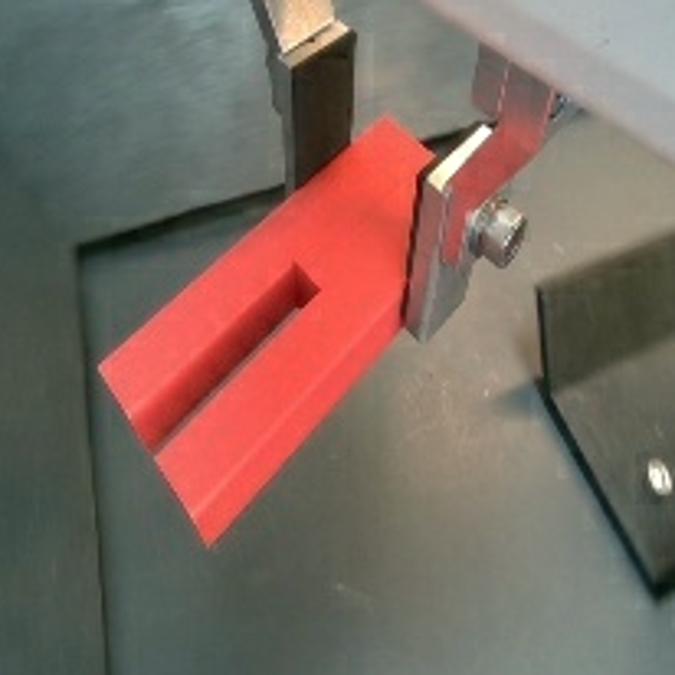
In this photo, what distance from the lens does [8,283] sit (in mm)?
224

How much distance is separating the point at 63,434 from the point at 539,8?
0.211m

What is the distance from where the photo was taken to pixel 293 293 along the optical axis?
0.470ft

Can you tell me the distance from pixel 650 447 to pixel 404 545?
0.119 meters

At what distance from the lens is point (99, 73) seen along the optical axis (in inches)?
10.56

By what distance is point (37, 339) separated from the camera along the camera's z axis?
0.733ft

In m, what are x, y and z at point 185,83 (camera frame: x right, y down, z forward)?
(-0.083, -0.104, 0.281)

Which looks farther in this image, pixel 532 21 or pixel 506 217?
pixel 506 217

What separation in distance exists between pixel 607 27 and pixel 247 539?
7.42 inches

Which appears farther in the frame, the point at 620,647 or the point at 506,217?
the point at 620,647

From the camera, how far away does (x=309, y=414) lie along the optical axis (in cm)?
12.5

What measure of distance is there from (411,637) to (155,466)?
121 millimetres

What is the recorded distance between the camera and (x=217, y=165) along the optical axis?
28.9cm

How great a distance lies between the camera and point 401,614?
0.655 ft

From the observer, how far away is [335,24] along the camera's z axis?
14.1 centimetres

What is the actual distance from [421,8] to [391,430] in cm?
20.3

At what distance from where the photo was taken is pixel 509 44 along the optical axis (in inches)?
2.88

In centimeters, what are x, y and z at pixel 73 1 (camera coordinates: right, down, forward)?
(-13.5, -12.9, 26.3)

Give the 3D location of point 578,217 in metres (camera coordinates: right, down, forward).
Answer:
(0.146, -0.054, 0.311)

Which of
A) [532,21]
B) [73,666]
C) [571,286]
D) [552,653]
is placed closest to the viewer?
[532,21]

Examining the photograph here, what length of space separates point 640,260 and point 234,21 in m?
0.232

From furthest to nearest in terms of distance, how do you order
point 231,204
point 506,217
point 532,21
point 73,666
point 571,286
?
point 231,204
point 571,286
point 73,666
point 506,217
point 532,21

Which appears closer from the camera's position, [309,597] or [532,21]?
[532,21]
